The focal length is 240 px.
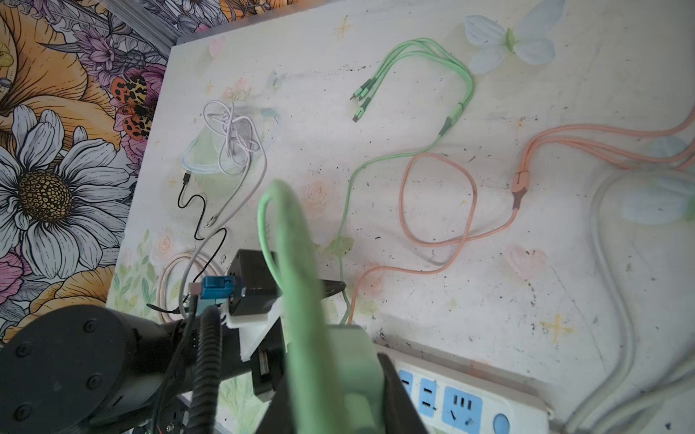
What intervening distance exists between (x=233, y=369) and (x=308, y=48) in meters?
0.48

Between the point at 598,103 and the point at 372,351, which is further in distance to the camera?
the point at 598,103

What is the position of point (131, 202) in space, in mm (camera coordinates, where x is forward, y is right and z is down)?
(663, -571, -70)

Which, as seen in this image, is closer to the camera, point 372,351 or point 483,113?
point 372,351

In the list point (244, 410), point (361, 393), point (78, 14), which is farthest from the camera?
point (78, 14)

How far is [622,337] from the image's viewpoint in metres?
0.22

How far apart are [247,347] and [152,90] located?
78.7 cm

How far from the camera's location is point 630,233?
231 millimetres

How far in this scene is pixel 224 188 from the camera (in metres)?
0.48

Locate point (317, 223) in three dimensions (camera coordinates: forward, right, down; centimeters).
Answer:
(37.7, -3.6, -0.9)

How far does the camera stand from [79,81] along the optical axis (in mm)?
548

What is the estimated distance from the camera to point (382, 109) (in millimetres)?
358

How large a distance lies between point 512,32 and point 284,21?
0.40 metres

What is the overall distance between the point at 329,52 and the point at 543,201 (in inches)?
15.00

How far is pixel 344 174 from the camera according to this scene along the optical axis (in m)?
0.37

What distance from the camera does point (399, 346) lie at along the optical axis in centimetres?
30.3

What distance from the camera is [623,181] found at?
0.781 feet
